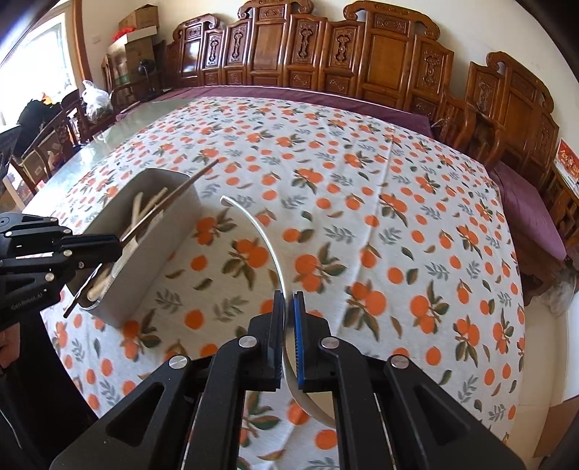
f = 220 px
<question>Q: distance between point (223,285) and point (361,84) in inches? Format: JSON</question>
<answer>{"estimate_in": 47.8}</answer>
<question>How much distance separates the camera from point (223,285) in inches? Format: JSON</question>
<answer>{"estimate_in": 8.9}</answer>
<question>Would you say point (193,269) or point (361,84) is farther from the camera? Format: JSON</question>
<answer>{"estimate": "point (361,84)"}</answer>
<question>What's the depth to point (388,256) in inches? Format: JSON</question>
<answer>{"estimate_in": 9.7}</answer>
<question>Would point (367,303) be more than 17 inches from the camera in this shot? Format: JSON</question>
<answer>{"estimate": false}</answer>
<question>How far off is point (282,231) from whoever took this picture in inches? Format: JSON</question>
<answer>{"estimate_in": 10.6}</answer>
<question>Could you estimate how far point (432,328) is from the camera in inches? Format: JSON</question>
<answer>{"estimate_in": 7.5}</answer>
